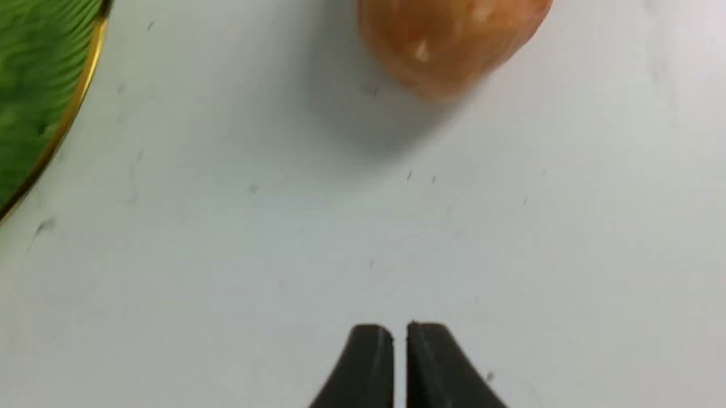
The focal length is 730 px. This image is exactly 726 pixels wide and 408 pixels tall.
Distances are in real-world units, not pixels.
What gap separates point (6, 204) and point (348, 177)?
0.380 ft

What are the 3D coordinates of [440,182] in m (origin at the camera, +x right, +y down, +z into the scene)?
(0.028, -0.008, 0.265)

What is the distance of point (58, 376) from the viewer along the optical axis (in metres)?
0.26

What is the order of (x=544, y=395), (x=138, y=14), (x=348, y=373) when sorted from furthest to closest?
(x=138, y=14)
(x=544, y=395)
(x=348, y=373)

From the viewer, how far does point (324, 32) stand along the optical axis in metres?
0.28

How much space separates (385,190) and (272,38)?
7.2 centimetres

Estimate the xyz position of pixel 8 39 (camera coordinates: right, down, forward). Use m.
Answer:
(-0.133, -0.062, 0.278)

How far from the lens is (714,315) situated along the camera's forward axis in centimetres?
25.3

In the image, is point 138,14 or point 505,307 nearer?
point 505,307

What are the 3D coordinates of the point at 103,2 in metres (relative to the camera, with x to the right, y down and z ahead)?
(-0.089, -0.069, 0.254)

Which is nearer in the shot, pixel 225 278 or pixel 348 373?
pixel 348 373

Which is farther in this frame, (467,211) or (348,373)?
(467,211)

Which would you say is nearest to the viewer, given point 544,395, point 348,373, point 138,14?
point 348,373

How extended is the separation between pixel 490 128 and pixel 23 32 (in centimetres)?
17.7

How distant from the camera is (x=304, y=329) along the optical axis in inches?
10.21

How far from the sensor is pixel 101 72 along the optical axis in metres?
0.28

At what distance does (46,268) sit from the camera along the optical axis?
0.27 meters

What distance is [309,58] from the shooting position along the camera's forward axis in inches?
10.81

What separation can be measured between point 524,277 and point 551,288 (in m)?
0.01

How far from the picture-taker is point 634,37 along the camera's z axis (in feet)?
0.88

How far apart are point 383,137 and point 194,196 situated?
0.237 feet

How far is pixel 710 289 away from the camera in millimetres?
254

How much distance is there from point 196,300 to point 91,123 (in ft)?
0.26
